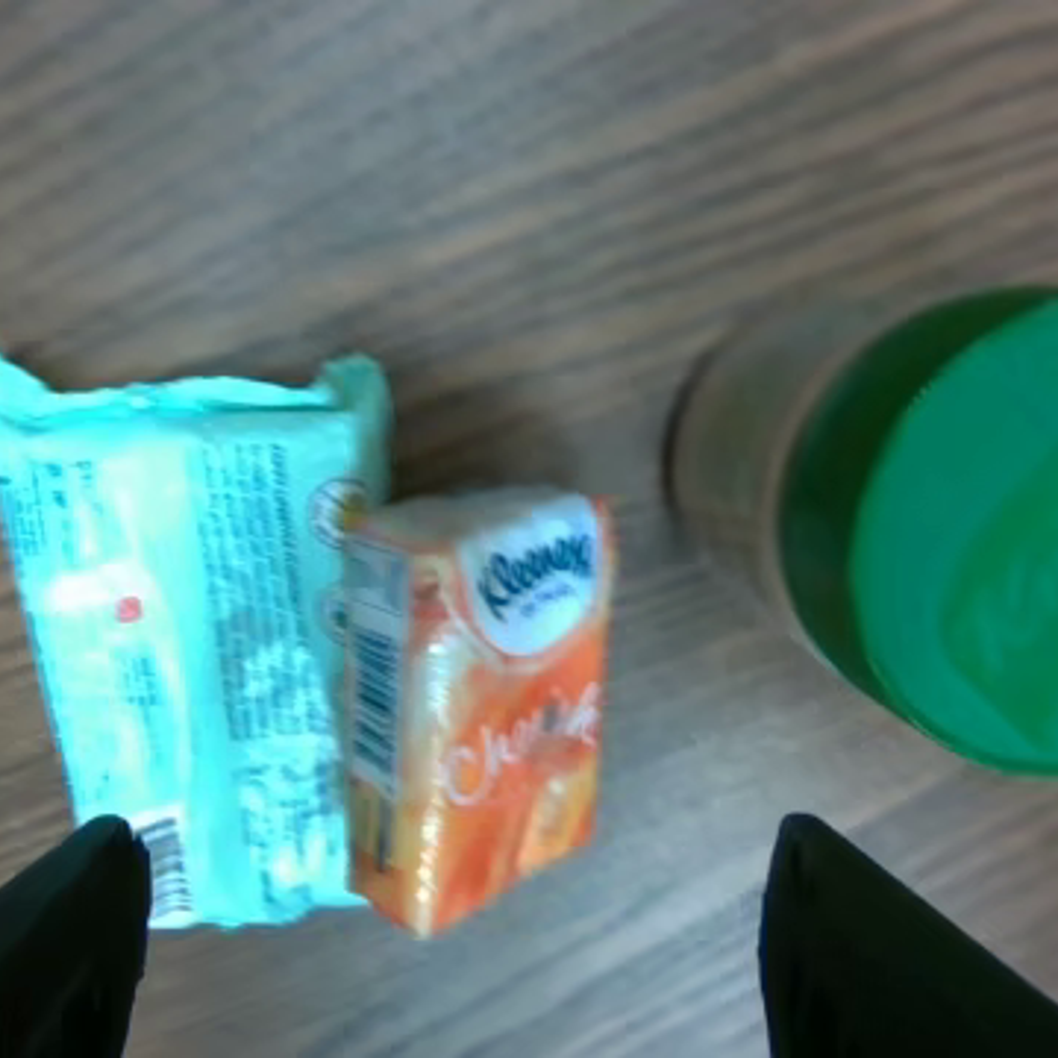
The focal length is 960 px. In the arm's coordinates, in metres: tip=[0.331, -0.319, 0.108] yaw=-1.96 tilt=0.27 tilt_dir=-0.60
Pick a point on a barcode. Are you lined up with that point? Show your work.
Barcode: at (374, 648)
Spot straight below the gripper: (413, 662)
Offset right in the picture: about -0.007 m
Offset up in the picture: about 0.000 m
Picture right, in the arm's axes = (cos(yaw), sin(yaw)) = (cos(-1.96), sin(-1.96)) = (-0.379, -0.925)
Picture up, in the arm's axes = (-sin(yaw), cos(yaw)) = (0.925, -0.379)
Move = offset right * picture right + offset up * picture up = -0.007 * (-0.379, -0.925) + 0.000 * (0.925, -0.379) = (0.003, 0.006) m
Goal = tip + move = (0.331, -0.319) + (0.003, 0.006) = (0.334, -0.313) m
Distance to move = sqrt(0.003^2 + 0.006^2) = 0.007 m
Lined up (within 0.02 m)? 0.007 < 0.02, so yes
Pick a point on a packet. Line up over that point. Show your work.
Packet: at (180, 489)
Spot straight below the gripper: (413, 662)
Offset right in the picture: about -0.042 m
Offset up in the picture: about 0.026 m
Picture right, in the arm's axes = (cos(yaw), sin(yaw)) = (cos(-1.96), sin(-1.96)) = (-0.379, -0.925)
Picture up, in the arm's axes = (-sin(yaw), cos(yaw)) = (0.925, -0.379)
Move = offset right * picture right + offset up * picture up = -0.042 * (-0.379, -0.925) + 0.026 * (0.925, -0.379) = (0.040, 0.029) m
Goal = tip + move = (0.331, -0.319) + (0.040, 0.029) = (0.371, -0.290) m
Distance to move = sqrt(0.040^2 + 0.029^2) = 0.049 m
Lined up to begin with (within 0.02 m)? 0.049 >= 0.02, so no
